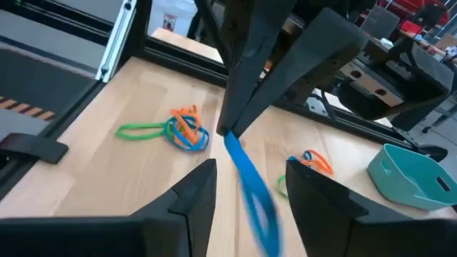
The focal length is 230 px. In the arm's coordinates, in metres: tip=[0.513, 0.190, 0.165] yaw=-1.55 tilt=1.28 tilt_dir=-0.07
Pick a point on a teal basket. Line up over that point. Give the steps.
Teal basket: at (398, 184)
Where the gripper would land: below the picture
Offset right in the picture ≈ 0.339 m
Offset up in the picture ≈ 0.181 m
Picture right, in the arm's axes = (cos(yaw), sin(yaw)) = (cos(-1.55), sin(-1.55)) = (0.021, -1.000)
Picture up, in the arm's axes = (-sin(yaw), cos(yaw)) = (1.000, 0.021)
Move = offset right × picture right + offset up × picture up = 0.339 × (0.021, -1.000) + 0.181 × (1.000, 0.021) = (0.188, -0.335) m
Goal = tip + move = (0.513, 0.190) + (0.188, -0.335) = (0.701, -0.145) m
Length of the move = √(0.188² + (-0.335)²) = 0.384 m
Lined up already (within 0.02 m)? 0.384 ≥ 0.02, so no
